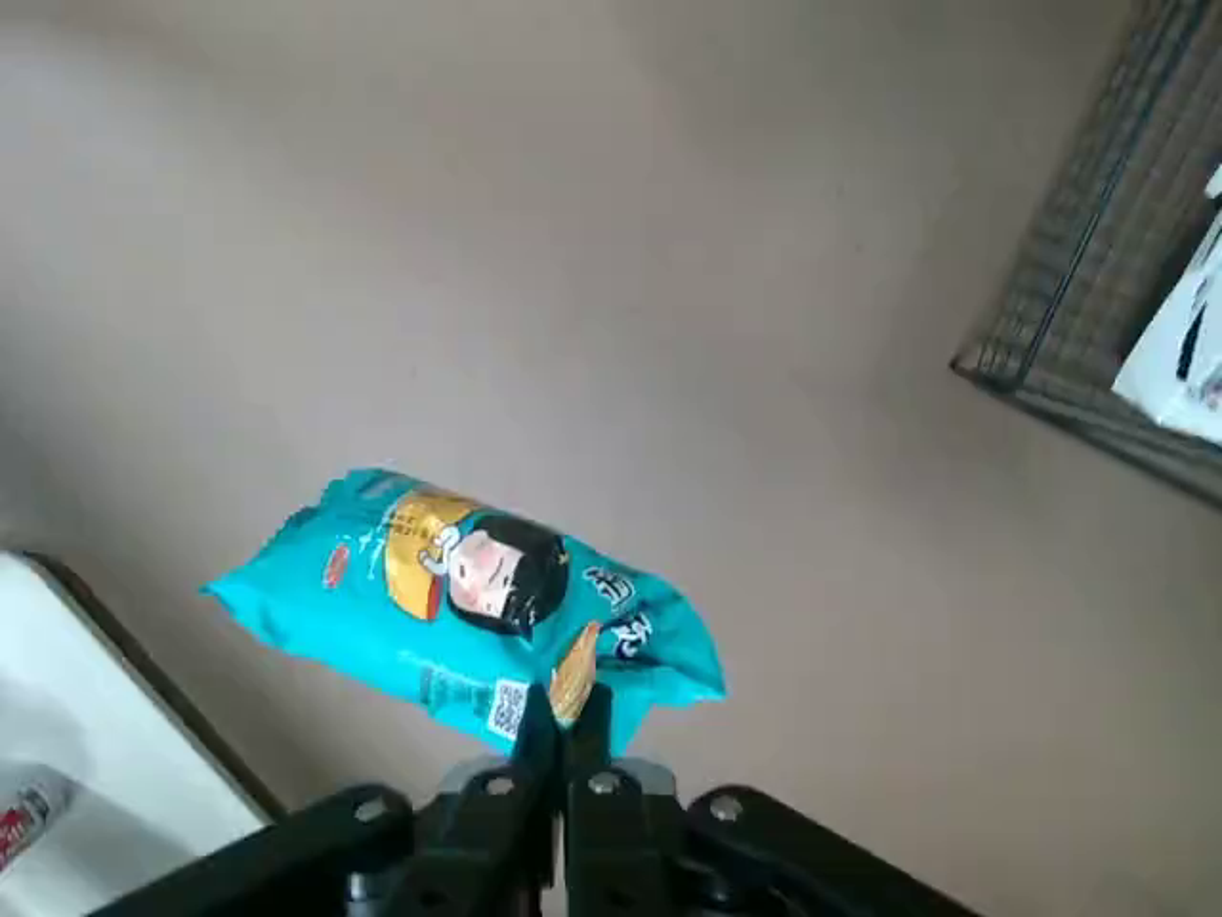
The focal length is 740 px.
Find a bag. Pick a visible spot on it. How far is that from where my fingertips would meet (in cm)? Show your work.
Where the fingertips would meet: pixel (573, 721), depth: about 15.6 cm
Bag: pixel (443, 600), depth: about 14.9 cm
Ahead = object depth - fingertip depth = 14.9 - 15.6 = -0.7 cm
Right of the fingertips: about -2.6 cm
Down from the fingertips: about -2.7 cm
Distance = sqrt(ahead^2 + right^2 + down^2) = sqrt((-0.7)^2 + (-2.6)^2 + (-2.7)^2) = 3.8 cm
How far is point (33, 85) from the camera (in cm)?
37.2
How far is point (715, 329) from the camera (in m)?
0.39
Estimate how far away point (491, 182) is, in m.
0.37
